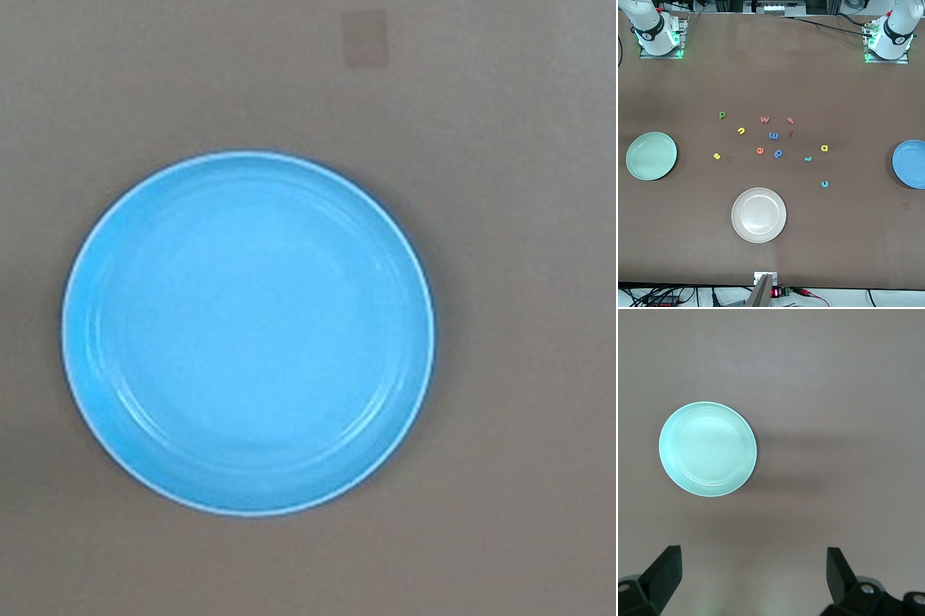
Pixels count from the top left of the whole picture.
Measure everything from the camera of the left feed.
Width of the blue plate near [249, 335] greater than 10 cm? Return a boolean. true
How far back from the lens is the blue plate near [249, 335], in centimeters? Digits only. 56.1
